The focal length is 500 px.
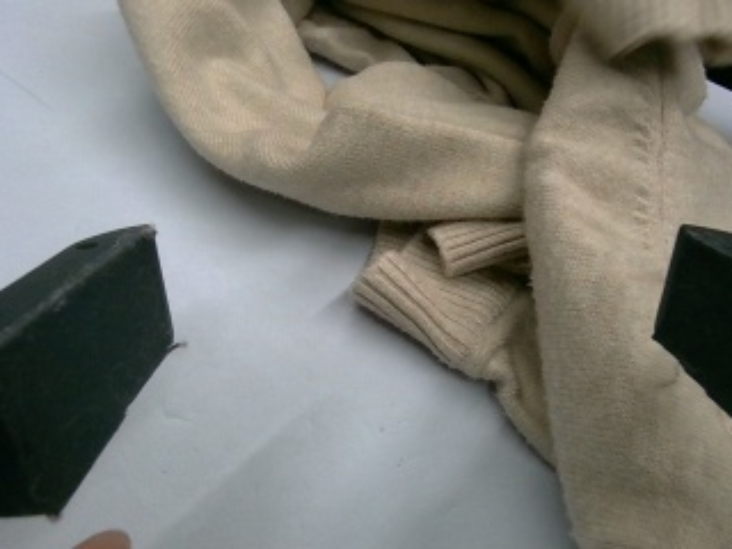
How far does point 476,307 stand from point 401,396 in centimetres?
3.9

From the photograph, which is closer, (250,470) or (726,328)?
(726,328)

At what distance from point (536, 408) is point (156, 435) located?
0.10 m

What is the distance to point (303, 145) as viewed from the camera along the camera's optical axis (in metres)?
0.16

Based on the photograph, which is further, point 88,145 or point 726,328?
point 88,145

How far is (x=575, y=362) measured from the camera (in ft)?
0.39

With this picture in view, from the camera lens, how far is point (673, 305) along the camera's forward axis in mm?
73

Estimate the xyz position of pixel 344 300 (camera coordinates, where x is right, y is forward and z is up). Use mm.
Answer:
(-7, 157, -8)

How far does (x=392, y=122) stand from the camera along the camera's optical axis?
149 millimetres

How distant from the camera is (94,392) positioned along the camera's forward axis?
0.07m

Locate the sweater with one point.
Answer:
[591, 229]

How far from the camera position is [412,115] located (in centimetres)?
15.1

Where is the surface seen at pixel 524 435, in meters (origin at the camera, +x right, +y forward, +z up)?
(0.043, 0.133, -0.044)

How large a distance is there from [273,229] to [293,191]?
0.054 ft

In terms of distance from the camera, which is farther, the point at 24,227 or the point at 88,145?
the point at 88,145

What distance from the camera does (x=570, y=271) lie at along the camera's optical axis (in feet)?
0.41

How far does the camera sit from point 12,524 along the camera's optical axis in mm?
81

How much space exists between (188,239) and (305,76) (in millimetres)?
88
